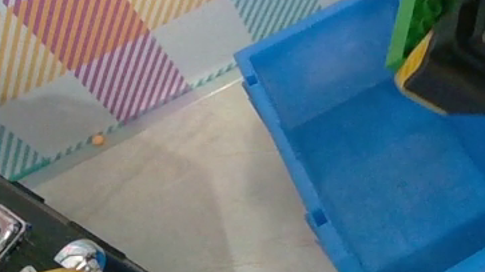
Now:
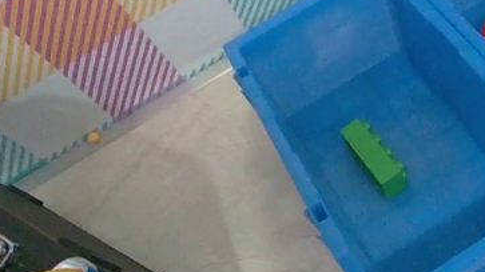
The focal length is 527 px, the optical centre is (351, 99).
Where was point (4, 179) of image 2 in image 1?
[7, 176]
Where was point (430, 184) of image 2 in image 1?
[427, 201]
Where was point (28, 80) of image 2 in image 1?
[40, 79]
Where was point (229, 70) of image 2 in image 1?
[236, 80]
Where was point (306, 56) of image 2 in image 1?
[313, 70]
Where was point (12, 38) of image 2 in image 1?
[29, 36]
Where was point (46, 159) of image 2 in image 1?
[49, 158]
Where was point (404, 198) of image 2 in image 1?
[401, 212]
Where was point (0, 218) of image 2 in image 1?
[13, 199]
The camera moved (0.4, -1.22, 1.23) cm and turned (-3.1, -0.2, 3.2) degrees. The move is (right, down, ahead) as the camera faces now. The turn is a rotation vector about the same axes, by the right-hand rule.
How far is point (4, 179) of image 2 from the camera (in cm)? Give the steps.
Same point in image 1: (7, 176)
Lens distortion: too large to triangulate
Depth by eye: about 55.9 cm
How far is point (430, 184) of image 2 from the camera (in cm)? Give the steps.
Same point in image 1: (427, 201)
Lens distortion: small
With the camera's turn undone = (427, 201) rotated by (3.1, 0.2, -3.2) degrees = (433, 167)
Parallax in y = 167 - 184 = -17 px
Pixels from centre = 167 - 99 = 68 px
Depth = (focal length * move down - pixels from centre * move ahead) / parallax = (527 * (-1.22) - 68 * 1.23) / (-17) = (-642.94 - 83.64) / (-17) = -726.58 / (-17) = 42.7 cm
